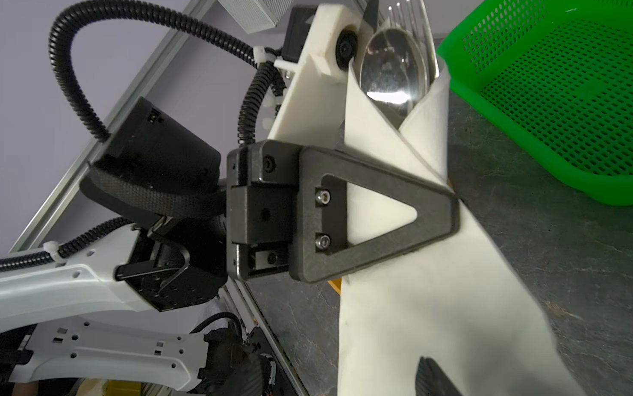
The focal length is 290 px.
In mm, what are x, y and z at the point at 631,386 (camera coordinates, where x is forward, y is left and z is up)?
(229, -279, -157)

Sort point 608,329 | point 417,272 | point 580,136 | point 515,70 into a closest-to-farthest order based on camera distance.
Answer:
point 417,272
point 608,329
point 580,136
point 515,70

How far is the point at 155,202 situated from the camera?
7.02 inches

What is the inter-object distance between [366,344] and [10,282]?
11.92 inches

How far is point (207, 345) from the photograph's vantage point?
1.441 feet

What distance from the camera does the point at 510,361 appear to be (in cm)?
9.7

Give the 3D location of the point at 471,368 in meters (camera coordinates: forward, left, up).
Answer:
(0.105, -0.060, -0.062)

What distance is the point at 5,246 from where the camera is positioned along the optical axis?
547 mm

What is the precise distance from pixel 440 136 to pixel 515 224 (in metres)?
0.323

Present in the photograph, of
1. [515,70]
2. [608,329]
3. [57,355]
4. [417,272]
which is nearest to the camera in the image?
[417,272]

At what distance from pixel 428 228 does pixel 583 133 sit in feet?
1.286

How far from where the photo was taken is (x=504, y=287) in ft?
0.334

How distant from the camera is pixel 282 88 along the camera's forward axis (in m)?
0.189

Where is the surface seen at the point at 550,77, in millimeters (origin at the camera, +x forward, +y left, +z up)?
(417, -354, 170)

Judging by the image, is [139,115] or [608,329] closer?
[139,115]

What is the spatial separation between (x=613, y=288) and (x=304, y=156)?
345mm

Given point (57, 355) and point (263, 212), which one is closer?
point (263, 212)

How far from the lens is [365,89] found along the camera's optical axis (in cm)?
13.9

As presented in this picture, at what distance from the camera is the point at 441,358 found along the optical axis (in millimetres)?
113

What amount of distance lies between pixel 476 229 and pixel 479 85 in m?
0.493

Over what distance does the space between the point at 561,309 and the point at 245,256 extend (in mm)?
339

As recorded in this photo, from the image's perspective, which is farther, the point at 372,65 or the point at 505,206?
the point at 505,206

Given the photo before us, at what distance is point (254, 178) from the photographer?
0.461ft
